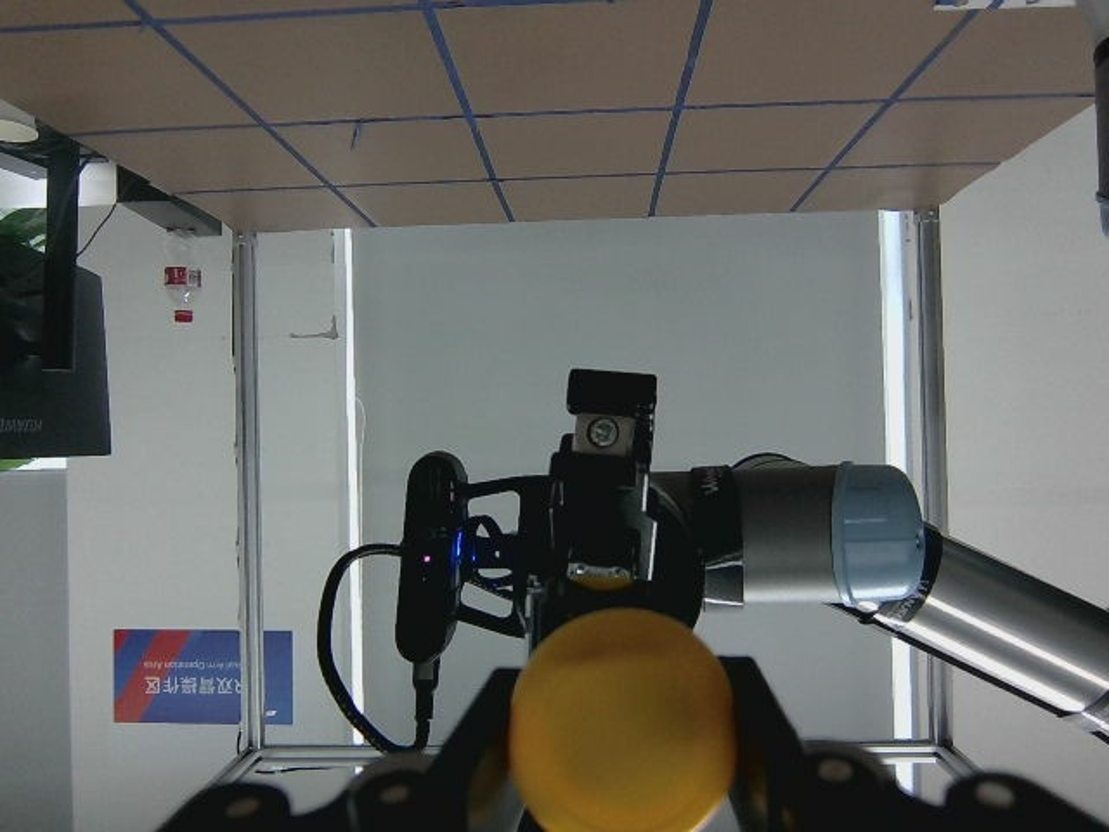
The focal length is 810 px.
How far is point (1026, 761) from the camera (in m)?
2.252
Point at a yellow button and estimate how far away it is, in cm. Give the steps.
Pixel: (621, 728)
Endpoints: (512, 720), (732, 720)
Span in the image = 732 - 512 = 220 px
Real span ~ 3.6 cm
Depth = focal length * real span / span in the image = 810 * 3.6 / 220 = 13.3 cm
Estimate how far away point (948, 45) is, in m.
0.775
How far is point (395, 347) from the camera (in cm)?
254.9
